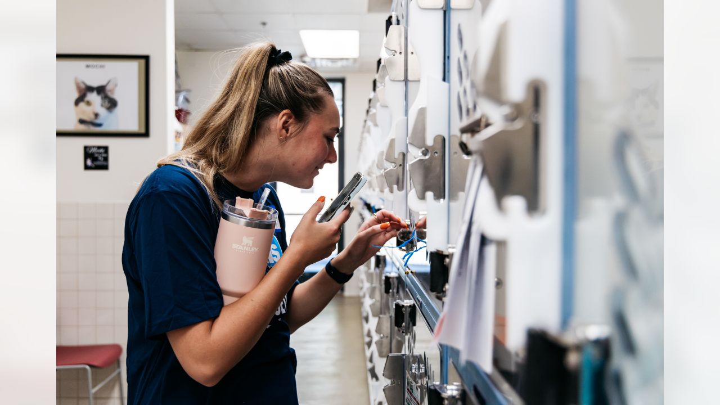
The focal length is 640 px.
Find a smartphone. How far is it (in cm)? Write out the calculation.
Location: (344, 197)
Edge pixels: (323, 221), (364, 174)
Size in the image = sqrt((364 - 323)^2 + (221 - 174)^2) = 62 px
Physical size: about 11.3 cm
Distance from the camera = focal length * physical size / size in the image = 640 * 11.3 / 62 = 116.6 cm
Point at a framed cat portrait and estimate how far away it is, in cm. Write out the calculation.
Location: (102, 95)
Edge pixels: (57, 94), (148, 96)
Size in the image = sqrt((148 - 57)^2 + (96 - 94)^2) = 91 px
Physical size: about 37.6 cm
Distance from the camera = focal length * physical size / size in the image = 640 * 37.6 / 91 = 264.4 cm
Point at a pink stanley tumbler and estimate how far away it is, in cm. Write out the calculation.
Location: (243, 246)
Edge pixels: (233, 302), (251, 199)
Size in the image = sqrt((251 - 233)^2 + (302 - 199)^2) = 105 px
Physical size: about 17.4 cm
Distance from the camera = focal length * physical size / size in the image = 640 * 17.4 / 105 = 106.1 cm
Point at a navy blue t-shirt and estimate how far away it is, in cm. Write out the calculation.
Location: (192, 297)
Edge pixels: (157, 169), (224, 403)
Size in the image = sqrt((224 - 157)^2 + (403 - 169)^2) = 243 px
Physical size: about 40.5 cm
Distance from the camera = focal length * physical size / size in the image = 640 * 40.5 / 243 = 106.7 cm
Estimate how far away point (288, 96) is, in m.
1.215
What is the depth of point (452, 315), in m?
0.689
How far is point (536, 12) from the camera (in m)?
0.581
